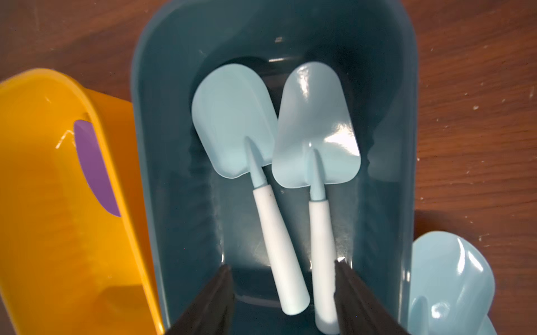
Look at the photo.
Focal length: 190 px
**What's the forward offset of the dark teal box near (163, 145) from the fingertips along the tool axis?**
7.1cm.

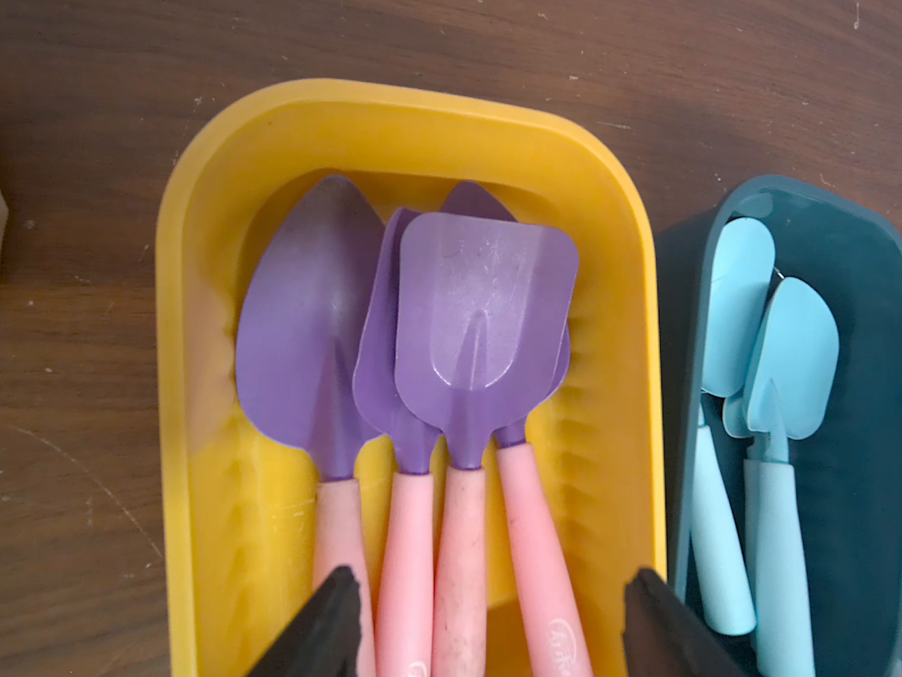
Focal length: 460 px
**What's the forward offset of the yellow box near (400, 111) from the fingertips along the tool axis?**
9.2cm.

